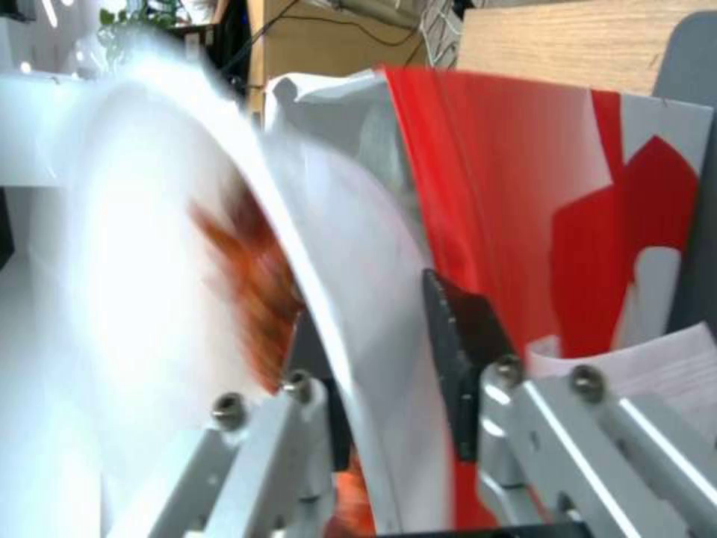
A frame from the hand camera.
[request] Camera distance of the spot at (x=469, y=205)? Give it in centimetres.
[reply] 18 cm
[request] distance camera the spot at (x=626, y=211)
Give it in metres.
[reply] 0.25 m
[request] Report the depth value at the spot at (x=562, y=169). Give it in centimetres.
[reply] 22 cm
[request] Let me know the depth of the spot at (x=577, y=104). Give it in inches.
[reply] 9 in
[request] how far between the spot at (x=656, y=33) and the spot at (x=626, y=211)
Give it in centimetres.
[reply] 15 cm
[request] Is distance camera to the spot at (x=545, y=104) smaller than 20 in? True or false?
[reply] true
